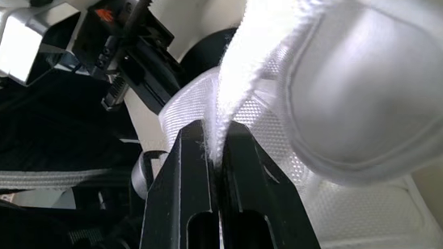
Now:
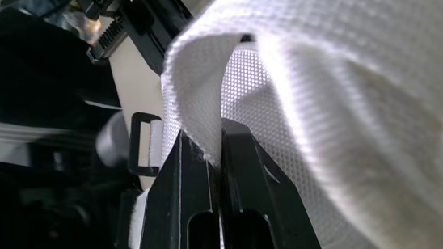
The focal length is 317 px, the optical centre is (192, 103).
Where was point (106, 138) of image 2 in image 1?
[139, 173]
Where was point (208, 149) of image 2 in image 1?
moved
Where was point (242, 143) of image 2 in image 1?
on the gripper
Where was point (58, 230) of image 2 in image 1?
out of view
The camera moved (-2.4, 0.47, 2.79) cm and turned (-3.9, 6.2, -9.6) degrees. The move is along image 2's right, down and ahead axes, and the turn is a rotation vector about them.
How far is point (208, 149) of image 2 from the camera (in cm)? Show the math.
In image 1: it moved, so can't triangulate
Estimated depth ~ 6.9 cm
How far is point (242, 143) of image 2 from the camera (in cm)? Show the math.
In image 1: it moves with the camera, so can't triangulate
Estimated depth ~ 7.2 cm
